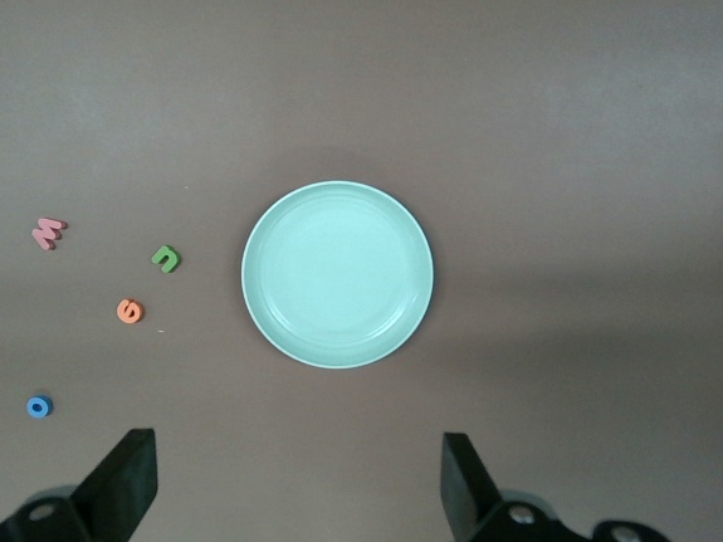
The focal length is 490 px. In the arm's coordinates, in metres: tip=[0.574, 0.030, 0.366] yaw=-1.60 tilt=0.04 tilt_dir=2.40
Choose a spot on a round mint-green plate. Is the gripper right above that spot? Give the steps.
Round mint-green plate: pixel (336, 258)
Spot straight below the gripper: (331, 271)
Gap right in the image ~ 0.007 m
Gap up in the image ~ 0.014 m
Image right, in the arm's axes = (cos(yaw), sin(yaw)) = (cos(-1.60), sin(-1.60)) = (-0.029, -1.000)
Image up, in the arm's axes = (-sin(yaw), cos(yaw)) = (1.000, -0.029)
Move = gap right * image right + gap up * image up = 0.007 * (-0.029, -1.000) + 0.014 * (1.000, -0.029) = (0.014, -0.007) m
New position = tip + move = (0.574, 0.030) + (0.014, -0.007) = (0.588, 0.023) m
Length of the move = sqrt(0.014**2 + (-0.007)**2) = 0.016 m
Lined up (within 0.02 m)? 0.016 < 0.02, so yes
